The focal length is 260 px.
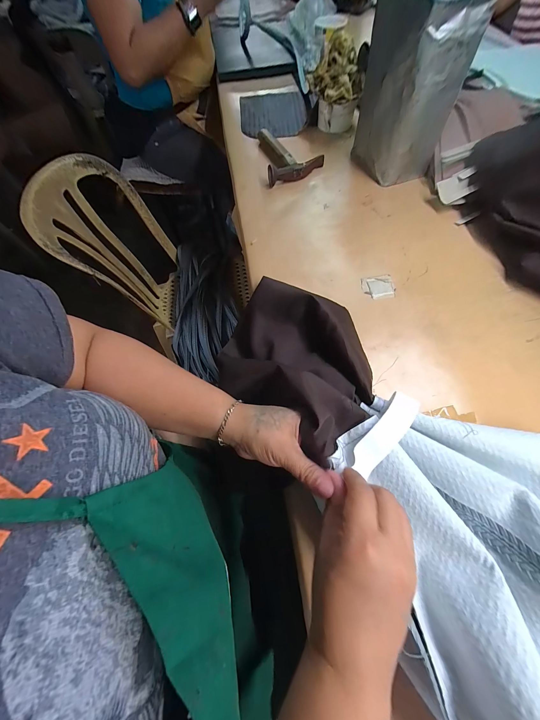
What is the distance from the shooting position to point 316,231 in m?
0.487

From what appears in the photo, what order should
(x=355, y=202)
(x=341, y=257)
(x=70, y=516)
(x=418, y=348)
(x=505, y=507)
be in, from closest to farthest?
(x=70, y=516) < (x=505, y=507) < (x=418, y=348) < (x=341, y=257) < (x=355, y=202)

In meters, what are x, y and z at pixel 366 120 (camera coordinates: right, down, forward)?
(0.196, -0.484, 0.519)

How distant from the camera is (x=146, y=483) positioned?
18.3 cm

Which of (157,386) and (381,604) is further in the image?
(157,386)

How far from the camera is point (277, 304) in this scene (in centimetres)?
38.3

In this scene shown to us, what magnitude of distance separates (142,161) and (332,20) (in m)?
0.732

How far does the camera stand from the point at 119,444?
0.173 metres

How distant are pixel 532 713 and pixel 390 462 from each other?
0.153 m

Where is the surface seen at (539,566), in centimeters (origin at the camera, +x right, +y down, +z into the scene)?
(21.3, 16.3, 20.3)

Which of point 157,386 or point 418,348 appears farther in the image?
point 418,348

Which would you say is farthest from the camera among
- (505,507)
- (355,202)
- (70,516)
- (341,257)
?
(355,202)

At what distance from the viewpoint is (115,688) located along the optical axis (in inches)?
4.86

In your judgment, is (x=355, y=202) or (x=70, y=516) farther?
(x=355, y=202)

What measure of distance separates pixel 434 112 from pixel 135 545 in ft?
2.312

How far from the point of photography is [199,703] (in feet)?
0.370

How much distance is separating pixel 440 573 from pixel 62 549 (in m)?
0.279

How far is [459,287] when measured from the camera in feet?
1.341

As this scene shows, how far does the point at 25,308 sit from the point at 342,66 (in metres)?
0.774

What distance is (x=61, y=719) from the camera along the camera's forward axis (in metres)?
0.105

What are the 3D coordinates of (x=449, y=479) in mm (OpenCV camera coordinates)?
(173, 115, 247)

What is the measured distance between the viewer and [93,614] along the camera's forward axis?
130 mm

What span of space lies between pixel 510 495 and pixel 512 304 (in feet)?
0.977
